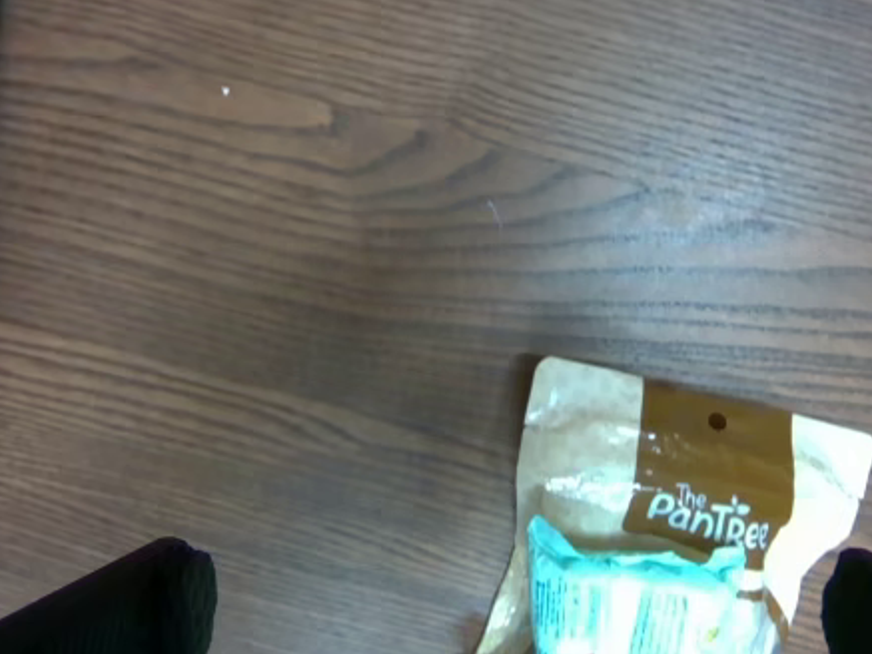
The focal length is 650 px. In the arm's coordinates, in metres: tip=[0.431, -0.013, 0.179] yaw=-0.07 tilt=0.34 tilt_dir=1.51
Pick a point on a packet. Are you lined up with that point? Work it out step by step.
Packet: pixel (689, 477)
Where the gripper would land: (510, 375)
Offset right in the picture ≈ 0.068 m
Offset up in the picture ≈ -0.032 m
Picture right, in the arm's axes = (cos(yaw), sin(yaw)) = (cos(-0.07), sin(-0.07)) = (0.998, -0.070)
Picture up, in the arm's axes = (-sin(yaw), cos(yaw)) = (0.070, 0.998)
Move = offset right × picture right + offset up × picture up = 0.068 × (0.998, -0.070) + (-0.032) × (0.070, 0.998) = (0.066, -0.037) m
Target = tip + move = (0.431, -0.013) + (0.066, -0.037) = (0.497, -0.050) m
Distance to move = √(0.066² + (-0.037)²) = 0.076 m
Lined up (within 0.02 m)? 0.076 ≥ 0.02, so no
